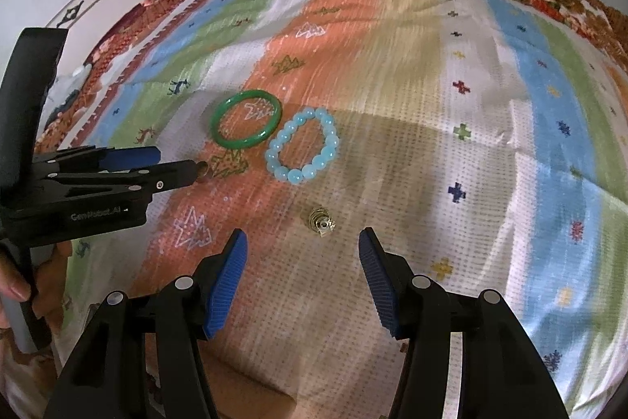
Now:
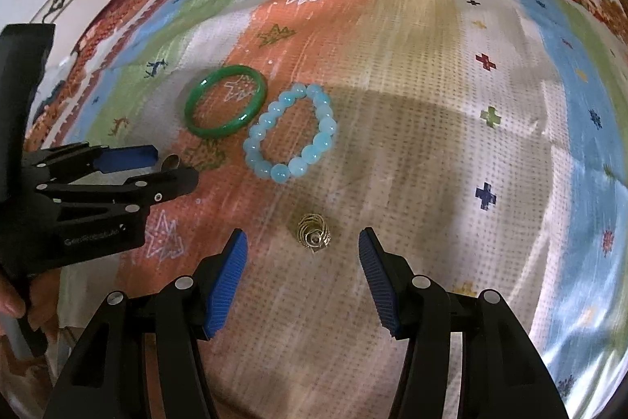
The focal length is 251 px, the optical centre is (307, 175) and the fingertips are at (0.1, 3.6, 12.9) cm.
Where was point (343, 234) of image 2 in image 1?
[345, 222]
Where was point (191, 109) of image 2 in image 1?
[216, 125]
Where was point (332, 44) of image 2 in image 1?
[336, 75]
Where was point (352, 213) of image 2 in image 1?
[351, 207]
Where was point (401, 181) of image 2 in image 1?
[389, 182]
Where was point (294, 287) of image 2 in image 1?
[306, 264]
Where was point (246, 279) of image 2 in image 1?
[267, 259]
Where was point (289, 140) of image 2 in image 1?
[301, 152]
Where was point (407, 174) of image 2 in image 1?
[393, 176]
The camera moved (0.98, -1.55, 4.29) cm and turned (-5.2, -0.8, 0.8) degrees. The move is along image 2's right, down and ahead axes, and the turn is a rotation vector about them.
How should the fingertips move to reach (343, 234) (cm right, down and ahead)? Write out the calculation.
In image 1: (345, 222)
Lens distortion: small
Without the rotation = (345, 222) rotated by (5.2, 0.8, -0.8) degrees = (349, 198)
Shift in y = 198 - 234 = -36 px
Pixels from centre = 198 - 175 = 23 px
Depth = (focal length · move down - pixels from centre · move ahead) / shift = (251 · (-1.55) - 23 · 4.29) / (-36) = (-389.05 - 98.67) / (-36) = -487.72 / (-36) = 13.5 cm
Right of the camera ≈ 2.1 cm
Down from the camera ≈ 3.3 cm
Offset = (right, down, depth) - fingertips = (2.1, 3.3, 13.5) - (0.1, 3.6, 12.9) = (2.0, -0.3, 0.6) cm
Between the fingers? maybe
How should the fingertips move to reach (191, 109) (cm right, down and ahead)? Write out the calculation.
In image 1: (216, 125)
Lens distortion: too large to triangulate
Depth by eye ≈ 19.6 cm
Right of the camera ≈ -10.1 cm
Down from the camera ≈ -5.7 cm
Offset = (right, down, depth) - fingertips = (-10.1, -5.7, 19.6) - (0.1, 3.6, 12.9) = (-10.2, -9.3, 6.7) cm
Between the fingers? no
